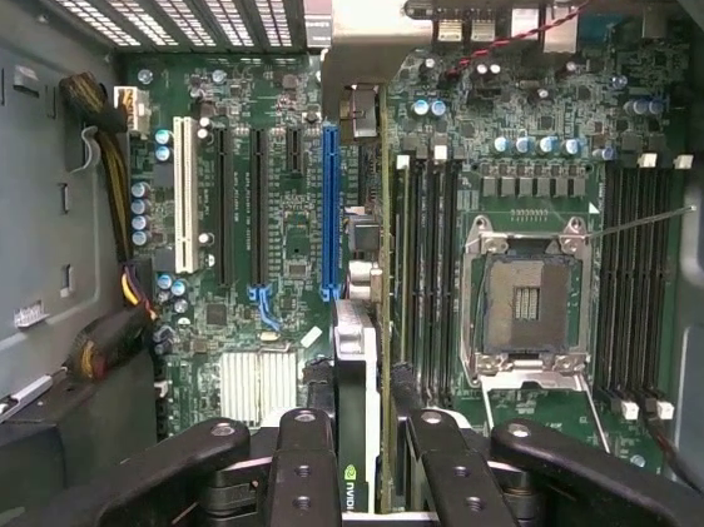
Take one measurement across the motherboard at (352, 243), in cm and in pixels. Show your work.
True size ≈ 31.4 cm
Edges: (134, 243), (675, 243)
Size in the image = 675 − 134 = 541 px
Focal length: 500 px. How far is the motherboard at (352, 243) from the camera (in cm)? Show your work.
Depth = focal length × true size ÷ size in the image = 500 × 31.4 ÷ 541 = 29.0 cm
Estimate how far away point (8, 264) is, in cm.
18.6
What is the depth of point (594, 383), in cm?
29.2
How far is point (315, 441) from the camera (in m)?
0.096
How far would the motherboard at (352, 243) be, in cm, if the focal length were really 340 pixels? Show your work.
Depth = focal length × true size ÷ size in the image = 340 × 31.4 ÷ 541 = 19.7 cm
